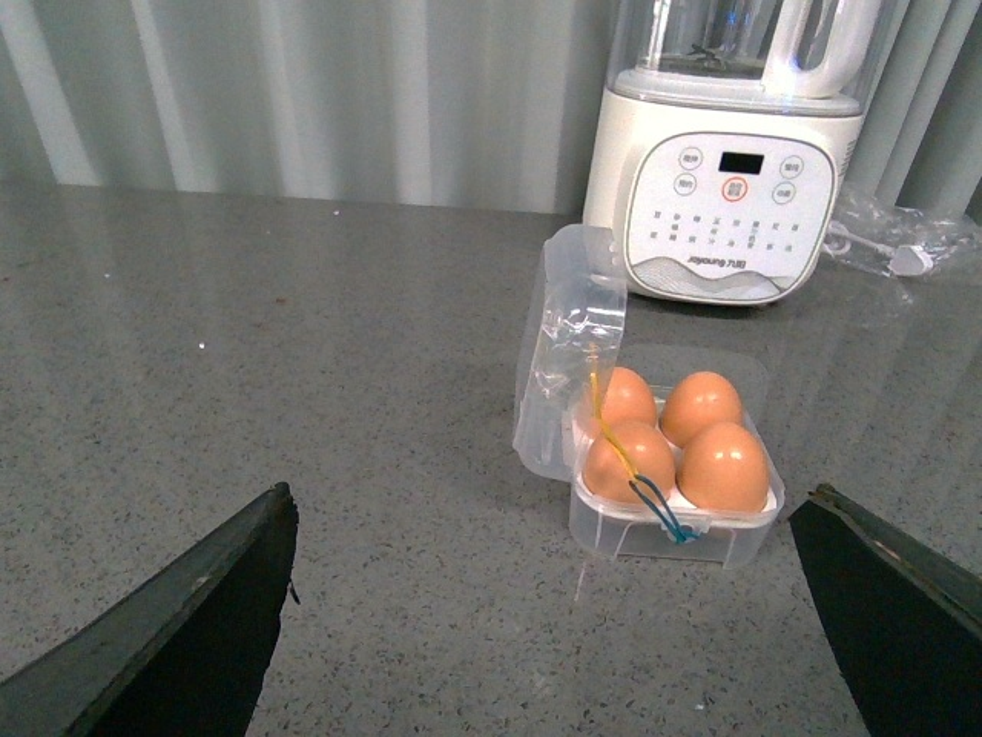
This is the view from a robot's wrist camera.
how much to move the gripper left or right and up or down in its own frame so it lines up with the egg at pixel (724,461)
0.097m right / 0.101m down.
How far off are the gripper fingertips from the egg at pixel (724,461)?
0.200m.
